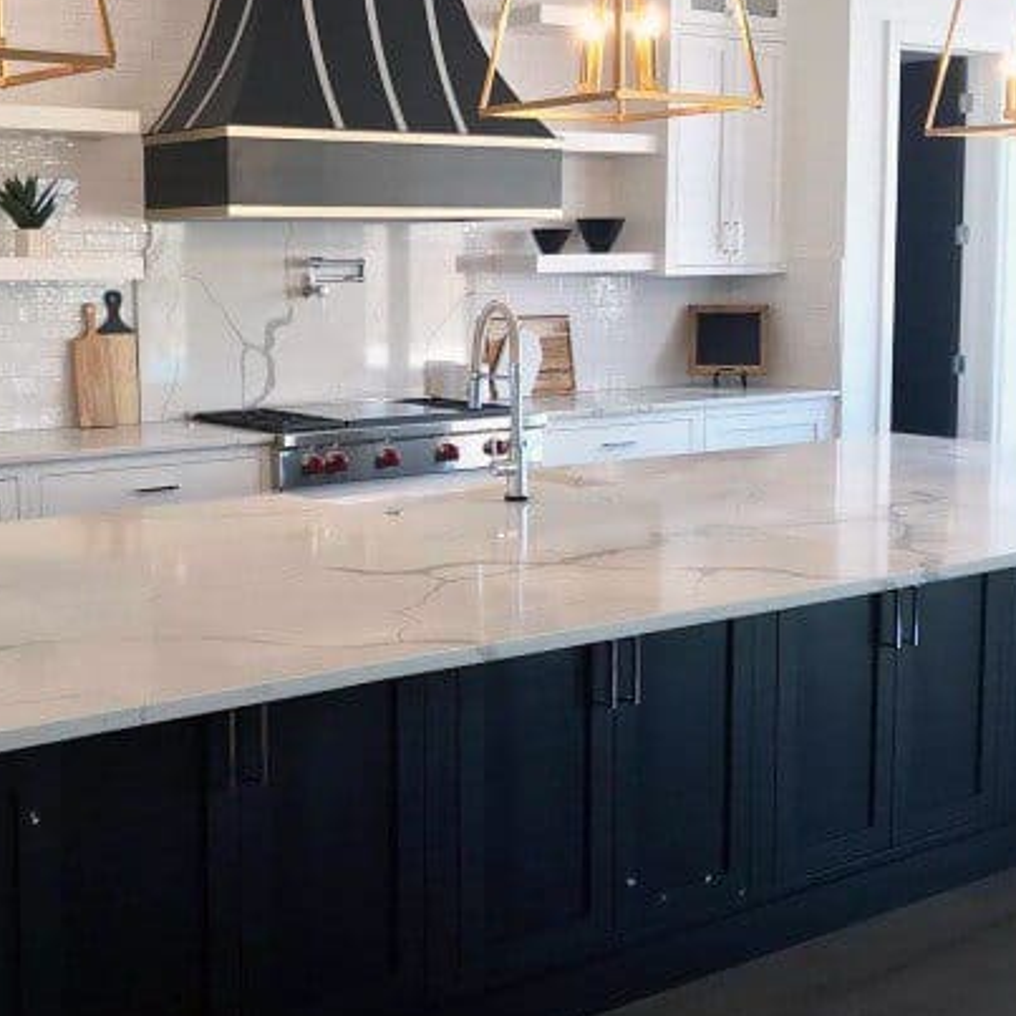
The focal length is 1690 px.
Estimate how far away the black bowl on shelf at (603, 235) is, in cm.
708.2
